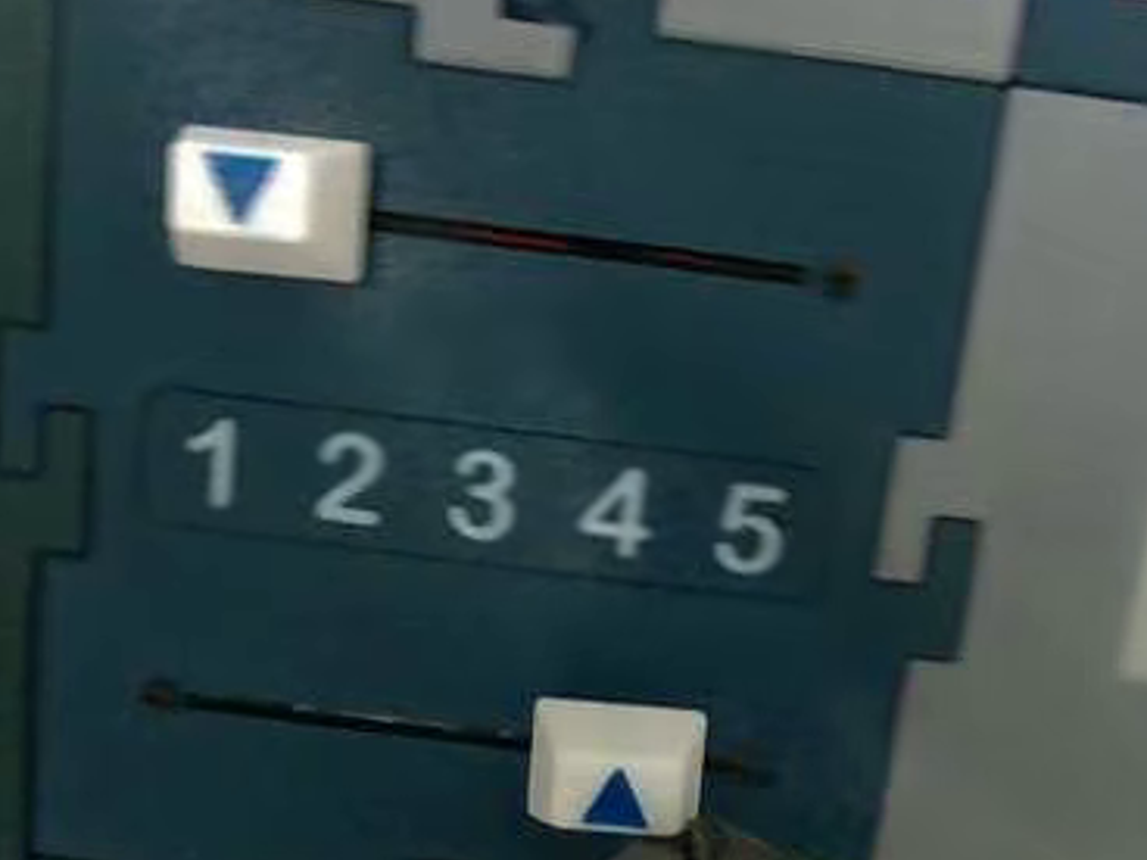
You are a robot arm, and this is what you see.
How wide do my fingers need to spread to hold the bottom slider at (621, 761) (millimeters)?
18 mm
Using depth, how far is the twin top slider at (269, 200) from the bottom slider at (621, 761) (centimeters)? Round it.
7 cm
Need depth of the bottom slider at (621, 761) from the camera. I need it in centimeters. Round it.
14 cm
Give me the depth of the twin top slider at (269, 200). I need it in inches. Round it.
5 in
